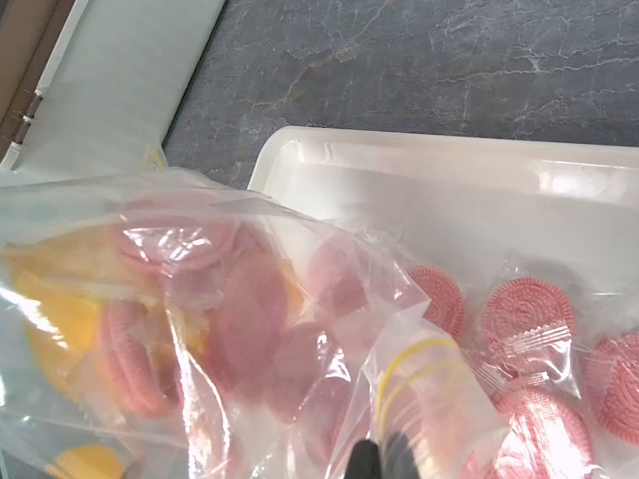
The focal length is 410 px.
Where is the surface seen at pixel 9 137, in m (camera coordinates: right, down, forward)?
(-0.294, -0.092, 0.437)

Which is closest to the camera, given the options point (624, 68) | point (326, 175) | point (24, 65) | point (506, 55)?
point (624, 68)

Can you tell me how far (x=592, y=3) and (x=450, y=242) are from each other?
6.34 inches

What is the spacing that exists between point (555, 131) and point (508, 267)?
8.1 centimetres

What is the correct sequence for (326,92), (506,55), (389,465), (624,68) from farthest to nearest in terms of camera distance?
(326,92) → (506,55) → (624,68) → (389,465)

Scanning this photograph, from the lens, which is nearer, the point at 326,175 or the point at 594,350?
the point at 594,350

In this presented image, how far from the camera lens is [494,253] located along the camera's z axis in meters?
0.223

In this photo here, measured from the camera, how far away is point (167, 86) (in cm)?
52.1

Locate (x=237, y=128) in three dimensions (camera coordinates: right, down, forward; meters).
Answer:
(-0.083, -0.110, 0.446)

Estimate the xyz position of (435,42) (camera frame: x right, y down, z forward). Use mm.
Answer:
(90, -140, 300)

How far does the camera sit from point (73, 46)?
44.8 centimetres

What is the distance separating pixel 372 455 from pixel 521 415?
12.6 centimetres

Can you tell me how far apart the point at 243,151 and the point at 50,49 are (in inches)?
8.08

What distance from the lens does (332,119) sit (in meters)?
0.353

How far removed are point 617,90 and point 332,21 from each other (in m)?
0.267

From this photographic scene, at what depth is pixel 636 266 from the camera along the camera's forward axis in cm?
17.5

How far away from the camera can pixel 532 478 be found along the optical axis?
0.171 m

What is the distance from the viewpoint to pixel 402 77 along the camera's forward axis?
0.314m

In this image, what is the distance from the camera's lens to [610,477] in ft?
0.534

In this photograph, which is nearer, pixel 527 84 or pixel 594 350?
pixel 594 350

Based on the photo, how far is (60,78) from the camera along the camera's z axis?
0.450 m

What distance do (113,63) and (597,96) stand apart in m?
0.473

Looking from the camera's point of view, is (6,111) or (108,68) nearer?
(6,111)
